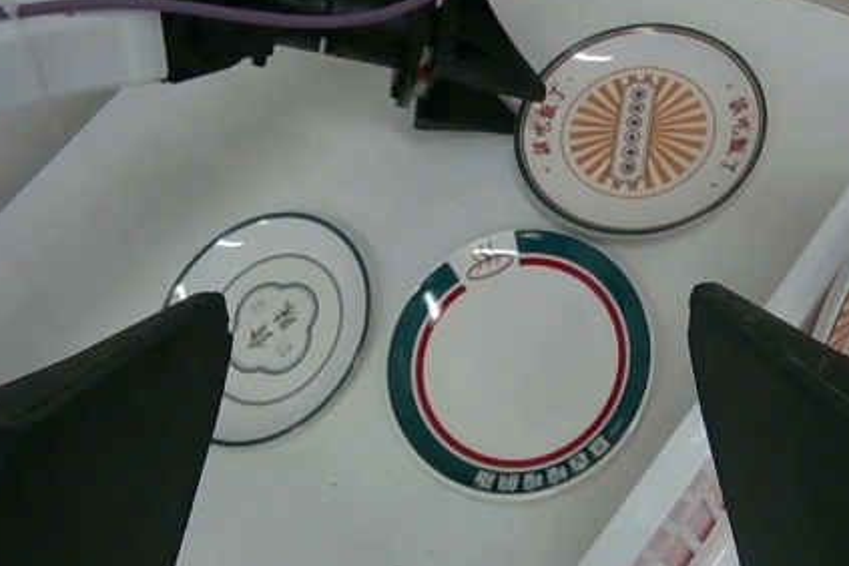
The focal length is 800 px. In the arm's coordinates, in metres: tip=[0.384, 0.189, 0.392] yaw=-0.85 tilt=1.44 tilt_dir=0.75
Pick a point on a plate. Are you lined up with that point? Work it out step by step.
Plate: pixel (518, 352)
Spot straight below the gripper: (615, 520)
Offset right in the image ≈ -0.070 m
Offset up in the image ≈ 0.134 m
Image right, in the arm's axes = (cos(yaw), sin(yaw)) = (cos(-0.85), sin(-0.85)) = (0.660, -0.751)
Image up, in the arm's axes = (-sin(yaw), cos(yaw)) = (0.751, 0.660)
Move = offset right × image right + offset up × image up = -0.070 × (0.660, -0.751) + 0.134 × (0.751, 0.660) = (0.054, 0.141) m
Goal = tip + move = (0.384, 0.189) + (0.054, 0.141) = (0.438, 0.330) m
Distance to move = √(0.054² + 0.141²) = 0.151 m
Lined up (within 0.02 m)? 0.151 ≥ 0.02, so no
